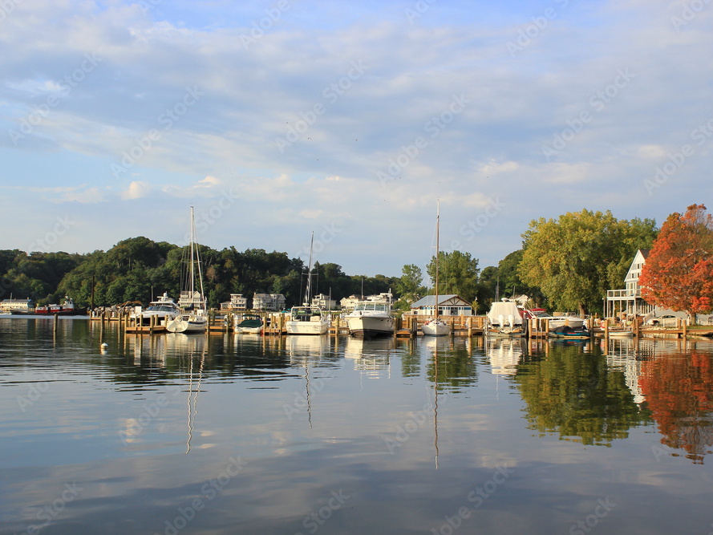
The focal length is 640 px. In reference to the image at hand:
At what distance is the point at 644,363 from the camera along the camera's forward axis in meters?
31.3

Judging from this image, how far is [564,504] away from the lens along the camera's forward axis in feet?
29.8

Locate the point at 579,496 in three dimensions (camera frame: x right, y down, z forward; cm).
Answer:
(332, 341, 944)

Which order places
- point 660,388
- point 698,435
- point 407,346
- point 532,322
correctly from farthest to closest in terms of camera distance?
point 532,322 > point 407,346 > point 660,388 > point 698,435

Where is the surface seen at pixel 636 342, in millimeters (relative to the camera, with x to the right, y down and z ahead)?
(22417, 6047, 50658)

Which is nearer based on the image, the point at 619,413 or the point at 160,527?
the point at 160,527

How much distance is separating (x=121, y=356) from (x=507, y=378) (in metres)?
21.2

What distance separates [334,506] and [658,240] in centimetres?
6198

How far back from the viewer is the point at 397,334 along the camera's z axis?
5978cm

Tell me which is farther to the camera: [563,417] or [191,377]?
[191,377]

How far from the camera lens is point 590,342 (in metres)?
54.8

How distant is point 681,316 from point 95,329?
222 ft

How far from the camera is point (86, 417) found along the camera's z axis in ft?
50.7

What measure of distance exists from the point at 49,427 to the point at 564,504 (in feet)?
36.1

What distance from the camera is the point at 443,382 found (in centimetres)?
2369

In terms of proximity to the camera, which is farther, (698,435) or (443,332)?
(443,332)

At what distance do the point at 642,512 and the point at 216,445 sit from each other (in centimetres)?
769

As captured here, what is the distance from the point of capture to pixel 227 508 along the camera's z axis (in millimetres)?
8885

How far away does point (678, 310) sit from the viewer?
6274 cm

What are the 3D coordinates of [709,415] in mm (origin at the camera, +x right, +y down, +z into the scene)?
(8898, 3744, 15916)

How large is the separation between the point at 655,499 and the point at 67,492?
8.67 m

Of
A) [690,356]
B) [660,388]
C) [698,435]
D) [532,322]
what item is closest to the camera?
[698,435]

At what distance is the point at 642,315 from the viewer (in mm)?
69433
